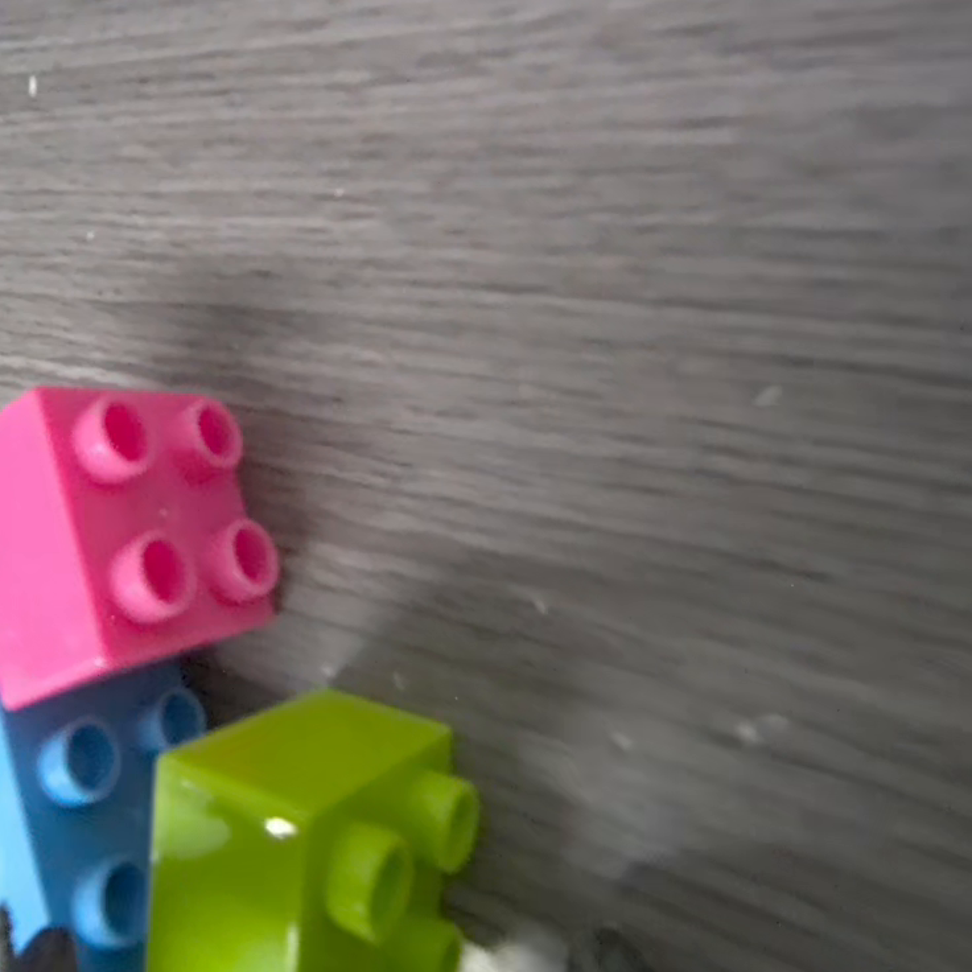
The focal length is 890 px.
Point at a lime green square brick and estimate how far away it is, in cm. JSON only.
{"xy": [316, 811], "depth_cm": 8.5}
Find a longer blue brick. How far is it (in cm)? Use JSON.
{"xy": [34, 778], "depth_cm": 10.6}
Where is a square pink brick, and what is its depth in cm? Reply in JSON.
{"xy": [122, 564], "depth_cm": 10.1}
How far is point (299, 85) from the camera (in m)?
0.117
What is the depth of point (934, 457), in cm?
8.0
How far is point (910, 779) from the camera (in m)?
0.082
